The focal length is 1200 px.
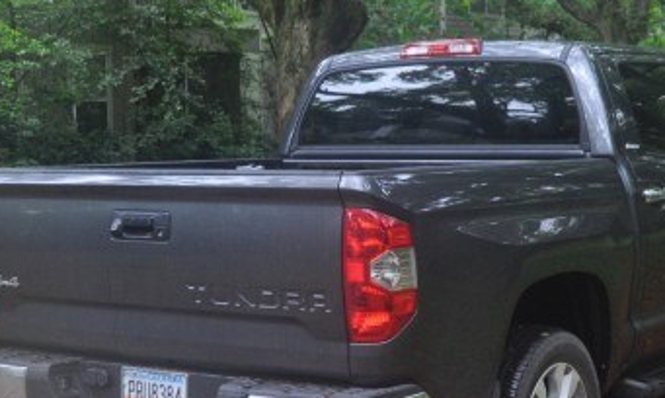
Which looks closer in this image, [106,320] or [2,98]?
[106,320]

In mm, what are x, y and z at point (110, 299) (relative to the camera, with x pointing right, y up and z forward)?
(-798, -364, 4398)

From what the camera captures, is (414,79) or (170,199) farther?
(414,79)

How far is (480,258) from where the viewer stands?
412 cm

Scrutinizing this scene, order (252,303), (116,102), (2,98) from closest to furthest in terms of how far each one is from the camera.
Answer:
(252,303), (2,98), (116,102)

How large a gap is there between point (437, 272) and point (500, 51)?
6.19ft

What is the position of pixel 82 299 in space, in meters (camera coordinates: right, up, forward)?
(-0.91, -0.37, 4.48)

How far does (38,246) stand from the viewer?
4619mm

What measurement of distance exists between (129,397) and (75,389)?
0.28 meters

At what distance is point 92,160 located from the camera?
15.7m

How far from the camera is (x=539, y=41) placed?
561 cm

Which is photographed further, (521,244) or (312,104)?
(312,104)

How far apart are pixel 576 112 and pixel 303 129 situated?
4.73 ft

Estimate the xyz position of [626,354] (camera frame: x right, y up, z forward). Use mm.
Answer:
(1264, -665, 5059)

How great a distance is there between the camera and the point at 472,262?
408cm

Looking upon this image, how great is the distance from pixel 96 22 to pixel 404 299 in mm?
12569

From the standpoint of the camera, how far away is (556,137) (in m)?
5.30

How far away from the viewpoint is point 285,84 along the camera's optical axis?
11.7 meters

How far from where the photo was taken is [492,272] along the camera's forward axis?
417 centimetres

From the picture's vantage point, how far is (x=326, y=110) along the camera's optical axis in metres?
5.98

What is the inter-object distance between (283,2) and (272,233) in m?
8.28

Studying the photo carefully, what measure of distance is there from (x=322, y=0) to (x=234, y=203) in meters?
7.99

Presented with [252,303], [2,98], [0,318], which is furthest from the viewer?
[2,98]
